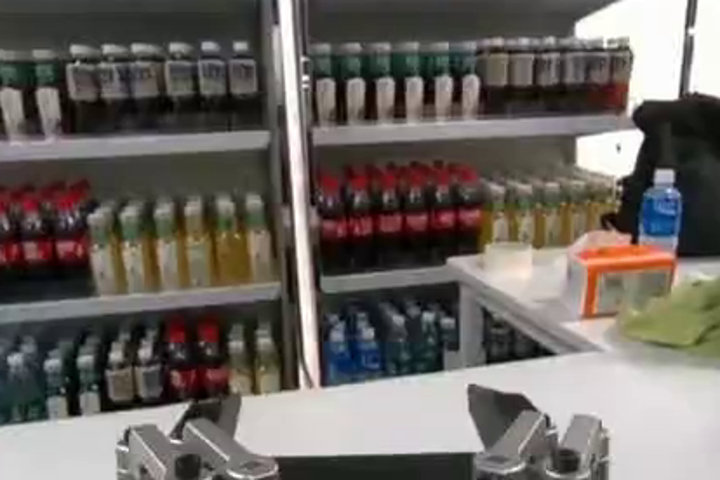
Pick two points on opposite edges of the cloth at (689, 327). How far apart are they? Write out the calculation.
Physical size ≈ 9.5 cm
Opposite edges: (676, 285), (697, 353)
Apparent size = √((697 - 676)² + (353 - 285)²) = 71 px
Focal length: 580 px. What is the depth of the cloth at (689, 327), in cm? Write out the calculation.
Depth = focal length × physical size / apparent size = 580 × 9.5 / 71 = 77.6 cm
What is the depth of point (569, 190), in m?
1.523
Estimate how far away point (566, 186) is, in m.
1.523
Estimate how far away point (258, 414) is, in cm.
61.1
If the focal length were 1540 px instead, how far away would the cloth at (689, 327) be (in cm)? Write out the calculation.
Depth = focal length × physical size / apparent size = 1540 × 9.5 / 71 = 206.1 cm
